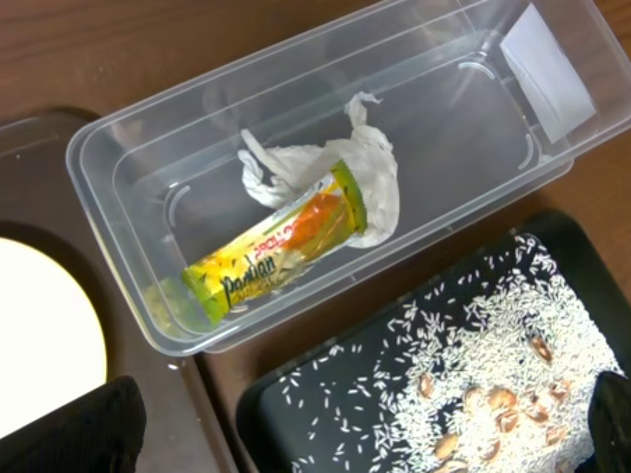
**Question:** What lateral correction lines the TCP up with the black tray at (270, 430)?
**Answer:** Looks like 6.2 cm left.

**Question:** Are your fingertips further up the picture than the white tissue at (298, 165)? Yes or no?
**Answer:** No.

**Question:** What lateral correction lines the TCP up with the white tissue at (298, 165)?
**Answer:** Looks like 4.3 cm left.

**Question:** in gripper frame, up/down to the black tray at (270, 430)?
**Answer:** About 17.5 cm down.

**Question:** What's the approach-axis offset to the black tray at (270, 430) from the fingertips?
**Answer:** 16.2 cm ahead.

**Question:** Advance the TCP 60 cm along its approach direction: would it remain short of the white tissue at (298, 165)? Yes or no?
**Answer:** No

